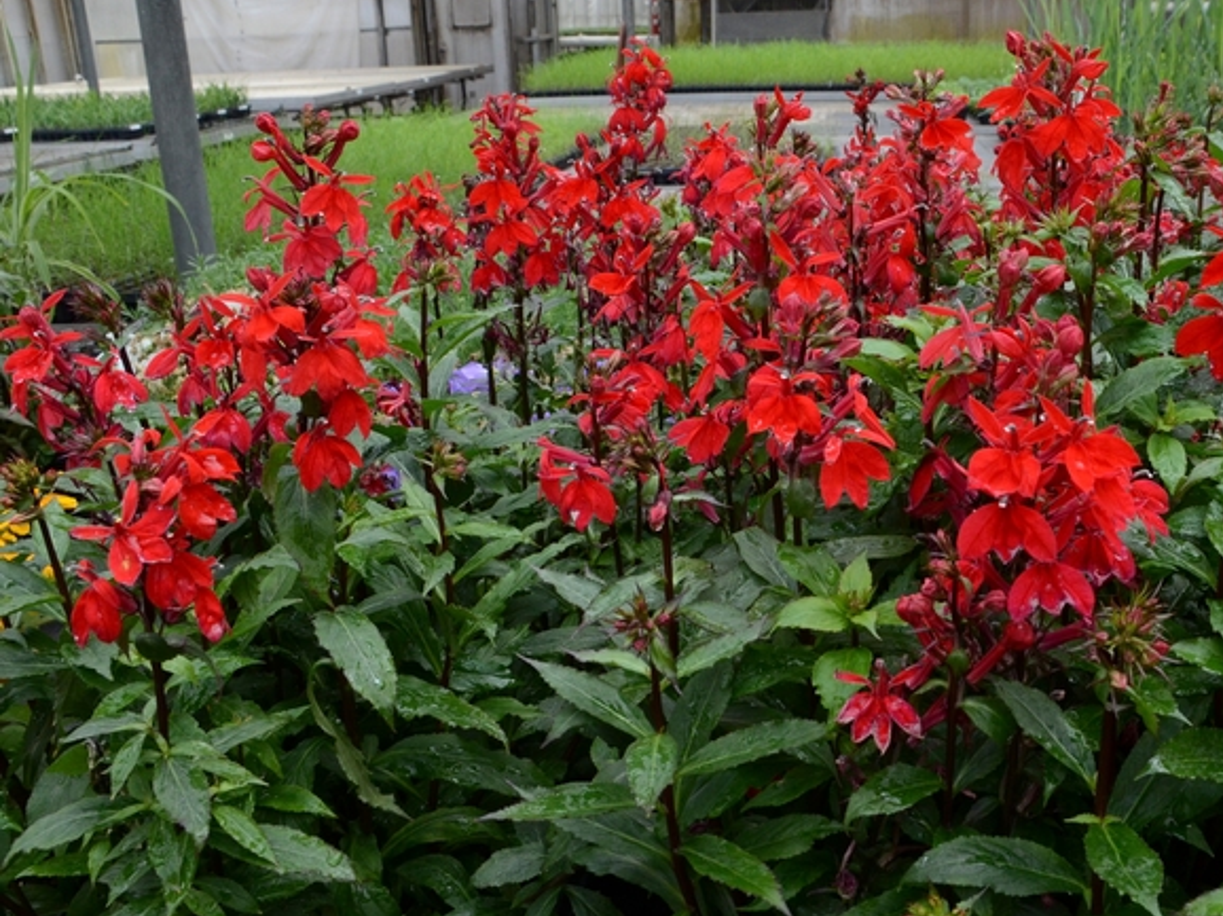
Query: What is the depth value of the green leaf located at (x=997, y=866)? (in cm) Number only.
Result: 106.2
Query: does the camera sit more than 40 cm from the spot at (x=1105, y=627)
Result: Yes
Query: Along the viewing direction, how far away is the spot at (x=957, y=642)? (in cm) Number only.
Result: 104.7
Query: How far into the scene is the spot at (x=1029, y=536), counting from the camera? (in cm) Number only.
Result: 95.8
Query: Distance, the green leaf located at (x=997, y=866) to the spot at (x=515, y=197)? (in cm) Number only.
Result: 72.6
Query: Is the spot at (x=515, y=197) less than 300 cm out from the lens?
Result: Yes
